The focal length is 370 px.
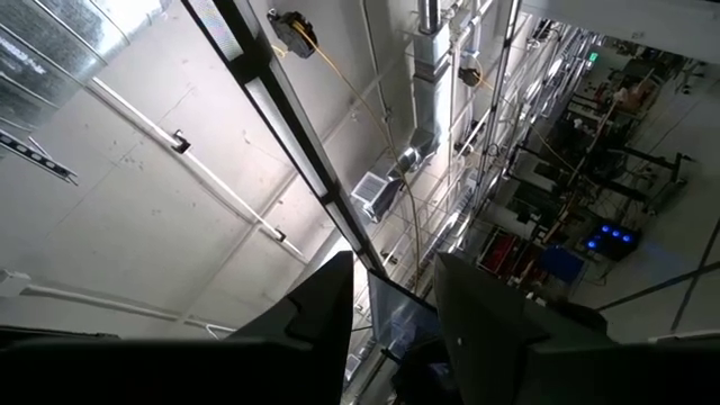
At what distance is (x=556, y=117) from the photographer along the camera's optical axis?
5.725 meters

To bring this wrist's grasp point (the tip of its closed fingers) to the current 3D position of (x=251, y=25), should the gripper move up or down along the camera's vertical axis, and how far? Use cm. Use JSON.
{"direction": "up", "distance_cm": 69.2}

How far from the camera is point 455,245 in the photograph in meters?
5.890

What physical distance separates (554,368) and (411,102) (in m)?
4.884

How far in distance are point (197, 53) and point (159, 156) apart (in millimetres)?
705

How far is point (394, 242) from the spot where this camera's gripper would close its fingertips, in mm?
5485

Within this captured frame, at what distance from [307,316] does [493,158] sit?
6.341m

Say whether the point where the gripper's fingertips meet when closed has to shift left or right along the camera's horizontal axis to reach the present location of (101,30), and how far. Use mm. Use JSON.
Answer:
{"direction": "left", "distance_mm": 934}

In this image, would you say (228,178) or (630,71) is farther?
(630,71)

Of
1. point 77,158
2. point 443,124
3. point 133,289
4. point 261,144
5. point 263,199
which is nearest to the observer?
point 77,158

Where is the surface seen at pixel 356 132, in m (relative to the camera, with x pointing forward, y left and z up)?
(3.993, 0.048, 0.785)

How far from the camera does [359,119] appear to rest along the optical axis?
12.985 feet

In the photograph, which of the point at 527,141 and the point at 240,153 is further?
the point at 527,141

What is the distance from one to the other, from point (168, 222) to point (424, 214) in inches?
154.97

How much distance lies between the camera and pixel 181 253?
2880 mm

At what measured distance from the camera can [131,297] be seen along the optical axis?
8.751ft

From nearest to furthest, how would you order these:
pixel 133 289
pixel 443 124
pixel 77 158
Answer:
1. pixel 77 158
2. pixel 133 289
3. pixel 443 124

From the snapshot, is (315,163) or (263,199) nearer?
(315,163)

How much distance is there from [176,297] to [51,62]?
224.6 centimetres

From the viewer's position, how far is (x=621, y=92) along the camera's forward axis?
5469 millimetres

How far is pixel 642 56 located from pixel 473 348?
23.979 feet

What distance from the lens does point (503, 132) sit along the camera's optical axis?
19.239 feet

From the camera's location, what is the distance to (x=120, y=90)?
201.5cm

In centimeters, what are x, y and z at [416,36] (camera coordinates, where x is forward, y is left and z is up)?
(387.9, -59.8, 178.1)

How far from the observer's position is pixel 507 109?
573.5cm

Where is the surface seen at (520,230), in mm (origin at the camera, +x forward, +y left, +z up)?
(5627, -2458, -394)

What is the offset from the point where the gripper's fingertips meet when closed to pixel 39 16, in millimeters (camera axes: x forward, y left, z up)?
(1034, 1015, 608)
